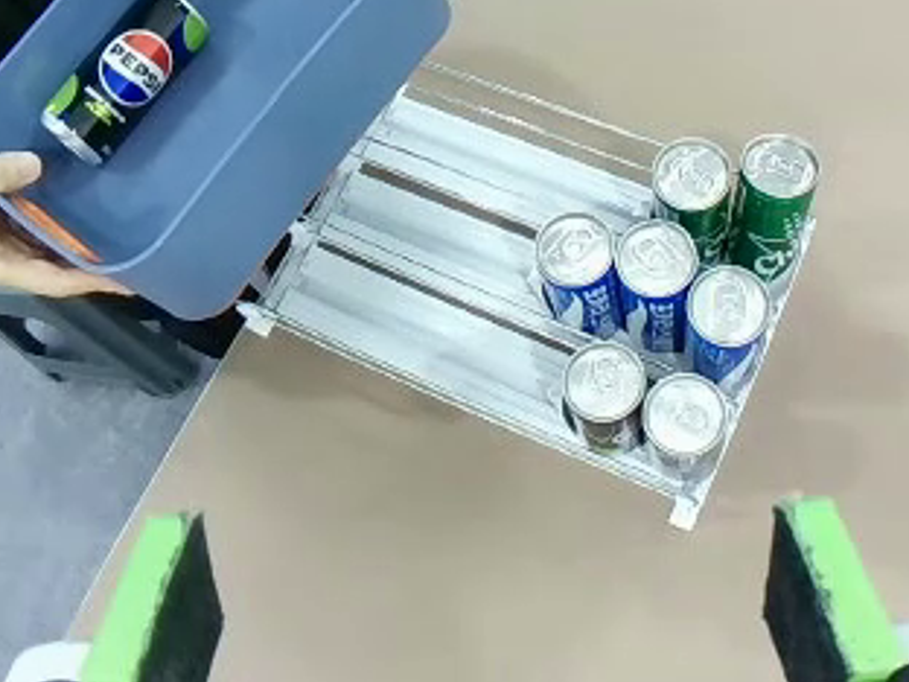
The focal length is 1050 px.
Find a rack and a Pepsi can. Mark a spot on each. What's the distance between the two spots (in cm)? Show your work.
Rack: at (409, 266), depth ≈ 82.0 cm
Pepsi can: at (112, 91), depth ≈ 61.4 cm
Difference in the image plane ≈ 20.6 cm
Depth difference = 82.0 − 61.4 = 20.6 cm
Total distance = √(difference in the image plane² + depth difference²) = √(20.6² + 20.6²) = 29.1 cm
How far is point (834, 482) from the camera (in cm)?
70.6
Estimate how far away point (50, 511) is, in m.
1.708
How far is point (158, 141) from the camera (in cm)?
65.1
